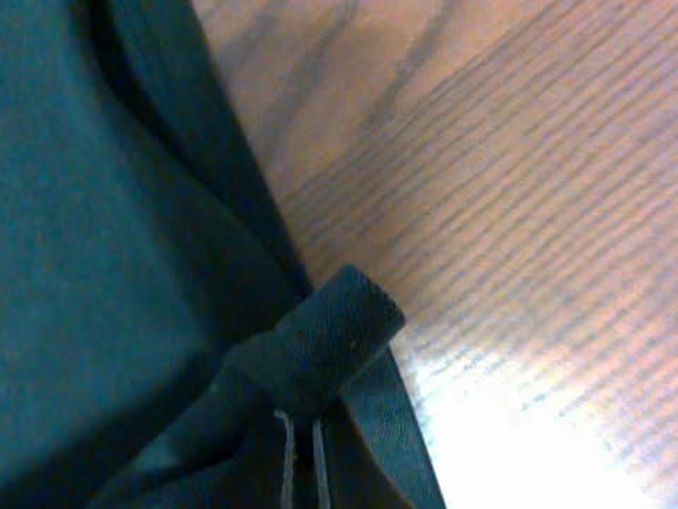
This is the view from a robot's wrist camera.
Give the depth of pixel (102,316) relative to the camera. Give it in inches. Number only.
5.5

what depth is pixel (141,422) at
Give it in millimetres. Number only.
139

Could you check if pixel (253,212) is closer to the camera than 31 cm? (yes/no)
yes

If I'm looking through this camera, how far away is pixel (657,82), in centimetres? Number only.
12.6

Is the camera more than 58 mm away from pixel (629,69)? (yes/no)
yes

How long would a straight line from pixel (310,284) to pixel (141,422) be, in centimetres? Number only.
6.9

